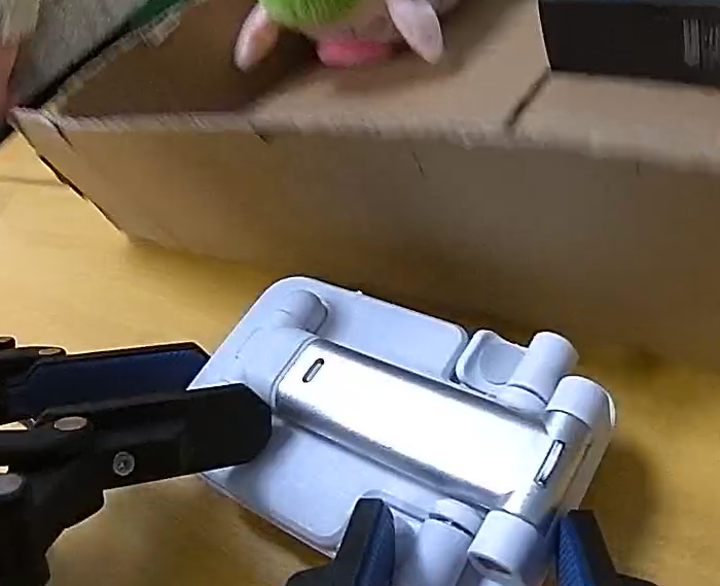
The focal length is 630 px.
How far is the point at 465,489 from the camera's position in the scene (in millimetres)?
116

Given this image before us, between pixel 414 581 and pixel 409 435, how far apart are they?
30mm

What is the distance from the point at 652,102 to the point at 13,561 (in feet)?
0.905

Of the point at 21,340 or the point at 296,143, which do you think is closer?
the point at 296,143

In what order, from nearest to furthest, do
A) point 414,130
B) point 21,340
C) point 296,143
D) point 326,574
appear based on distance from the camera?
1. point 326,574
2. point 414,130
3. point 296,143
4. point 21,340

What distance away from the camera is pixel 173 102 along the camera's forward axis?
32.9 centimetres

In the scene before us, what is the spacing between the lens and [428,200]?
0.152m

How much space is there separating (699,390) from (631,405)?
20 millimetres

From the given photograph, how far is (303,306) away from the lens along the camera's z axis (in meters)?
0.162

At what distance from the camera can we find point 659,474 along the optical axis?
0.142 m

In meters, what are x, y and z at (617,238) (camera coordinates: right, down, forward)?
(0.054, -0.012, 0.127)

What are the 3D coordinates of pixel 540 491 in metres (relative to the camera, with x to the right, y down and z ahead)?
(0.033, 0.037, 0.110)

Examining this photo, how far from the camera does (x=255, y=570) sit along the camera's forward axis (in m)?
0.163

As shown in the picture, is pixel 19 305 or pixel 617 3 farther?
pixel 19 305

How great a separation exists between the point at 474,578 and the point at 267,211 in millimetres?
130

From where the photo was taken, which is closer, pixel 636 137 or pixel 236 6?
pixel 636 137

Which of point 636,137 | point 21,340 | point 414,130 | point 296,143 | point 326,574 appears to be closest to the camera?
point 326,574

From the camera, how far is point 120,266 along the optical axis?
29.9 centimetres

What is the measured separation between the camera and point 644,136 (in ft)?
0.762

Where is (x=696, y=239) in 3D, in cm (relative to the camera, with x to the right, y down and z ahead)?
(6.6, -1.2, 11.3)

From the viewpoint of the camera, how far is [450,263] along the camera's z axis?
174 millimetres

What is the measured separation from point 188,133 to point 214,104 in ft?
0.606

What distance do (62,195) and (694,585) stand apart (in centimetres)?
41.7
